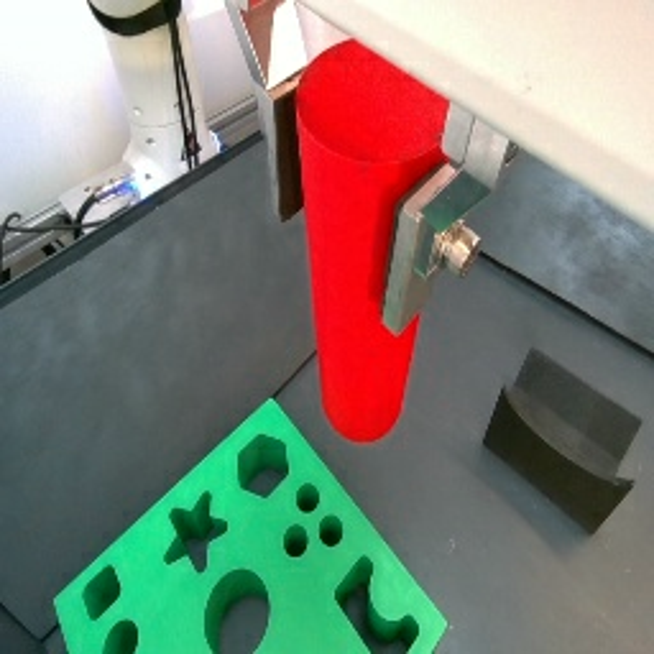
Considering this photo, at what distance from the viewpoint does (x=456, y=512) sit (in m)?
0.411

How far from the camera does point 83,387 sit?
38.5 centimetres

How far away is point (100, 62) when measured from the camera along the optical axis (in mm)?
816

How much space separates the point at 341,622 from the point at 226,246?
1.041 feet

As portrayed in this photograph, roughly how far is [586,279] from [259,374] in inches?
17.71

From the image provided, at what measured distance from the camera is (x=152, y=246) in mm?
426

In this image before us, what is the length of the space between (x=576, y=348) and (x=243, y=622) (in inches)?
18.54

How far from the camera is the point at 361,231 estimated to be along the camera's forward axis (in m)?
0.141

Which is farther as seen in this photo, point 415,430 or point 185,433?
point 415,430

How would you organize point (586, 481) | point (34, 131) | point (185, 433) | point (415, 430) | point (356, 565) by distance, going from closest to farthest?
point (356, 565) < point (586, 481) < point (185, 433) < point (415, 430) < point (34, 131)

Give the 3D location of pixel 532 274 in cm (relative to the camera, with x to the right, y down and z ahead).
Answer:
(30.9, -6.0, 57.6)

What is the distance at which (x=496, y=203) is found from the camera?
23.94 inches

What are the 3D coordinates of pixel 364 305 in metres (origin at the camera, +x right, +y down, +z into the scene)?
(0.018, -0.007, 0.161)

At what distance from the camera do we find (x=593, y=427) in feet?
1.438

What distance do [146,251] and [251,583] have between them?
0.891 feet

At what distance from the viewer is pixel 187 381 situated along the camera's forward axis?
1.434 ft

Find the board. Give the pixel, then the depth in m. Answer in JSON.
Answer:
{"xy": [154, 550], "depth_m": 0.350}

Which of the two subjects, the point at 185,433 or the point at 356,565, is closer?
the point at 356,565
